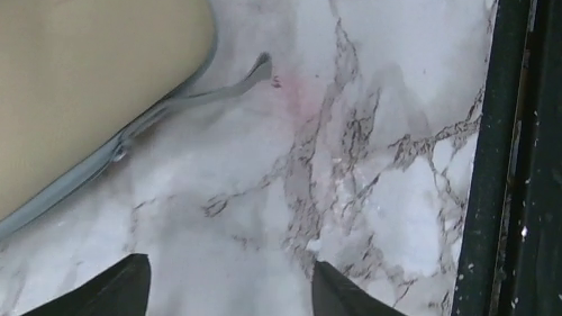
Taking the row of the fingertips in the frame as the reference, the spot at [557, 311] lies below it.
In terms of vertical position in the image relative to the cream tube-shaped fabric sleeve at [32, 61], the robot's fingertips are further down.
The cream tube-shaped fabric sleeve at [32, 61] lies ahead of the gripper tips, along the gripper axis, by 5.6 cm.
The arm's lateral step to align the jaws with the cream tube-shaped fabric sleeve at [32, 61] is 6.7 cm left.
